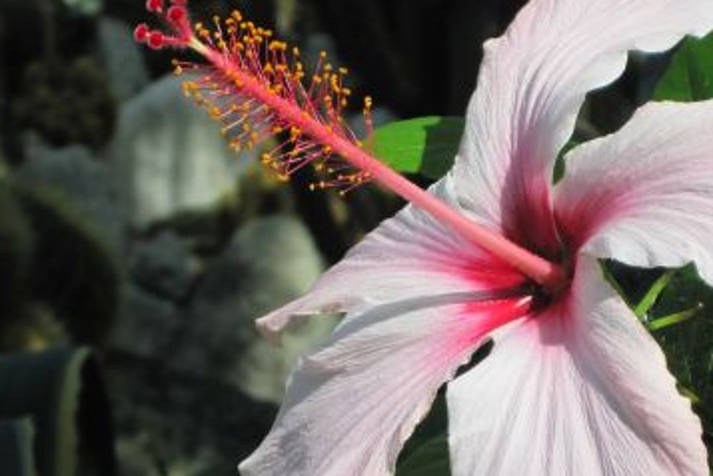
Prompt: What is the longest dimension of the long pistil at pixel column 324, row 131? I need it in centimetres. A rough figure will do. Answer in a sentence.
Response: The object referred to as the long pistil at pixel column 324, row 131 is roughly 10 cm long.

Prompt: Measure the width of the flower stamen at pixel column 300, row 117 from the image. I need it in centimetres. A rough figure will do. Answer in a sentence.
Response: A grasp on the flower stamen at pixel column 300, row 117 requires a jaw opening of about 2 cm.

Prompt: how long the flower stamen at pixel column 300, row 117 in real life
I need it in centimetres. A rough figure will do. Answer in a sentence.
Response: Measured along its longest side, the flower stamen at pixel column 300, row 117 is about 9 cm.

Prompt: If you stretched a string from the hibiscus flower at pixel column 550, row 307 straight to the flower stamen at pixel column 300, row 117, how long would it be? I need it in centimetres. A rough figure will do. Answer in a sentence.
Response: Taking depth into account, the hibiscus flower at pixel column 550, row 307 and the flower stamen at pixel column 300, row 117 are 7 cm apart.

